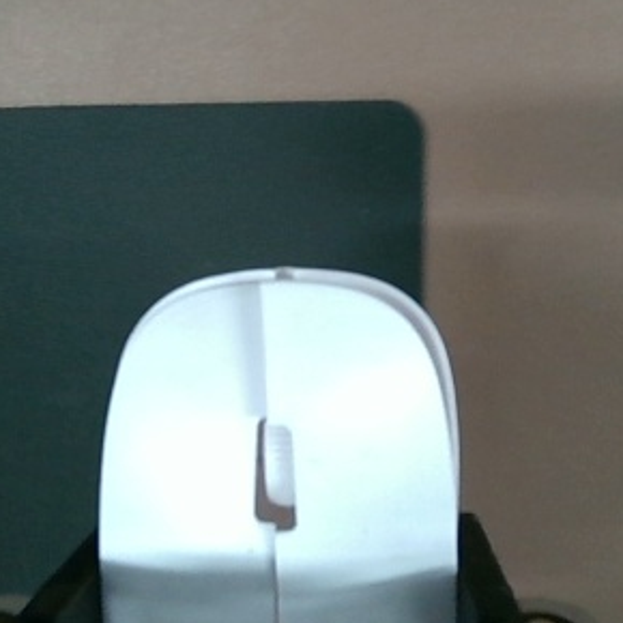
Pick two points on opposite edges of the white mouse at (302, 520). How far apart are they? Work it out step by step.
Actual size ≈ 5.5 cm
Edges: (99, 520), (454, 520)
Size in pixels = 454 - 99 = 355 px
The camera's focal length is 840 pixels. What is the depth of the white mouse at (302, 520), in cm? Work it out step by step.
Distance = focal length · actual size / size in pixels = 840 · 5.5 / 355 = 13.0 cm
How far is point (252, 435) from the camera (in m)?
0.127
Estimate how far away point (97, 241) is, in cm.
25.5
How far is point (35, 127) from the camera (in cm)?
25.0
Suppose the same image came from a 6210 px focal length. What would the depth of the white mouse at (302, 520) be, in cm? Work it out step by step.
Distance = focal length · actual size / size in pixels = 6210 · 5.5 / 355 = 96.2 cm
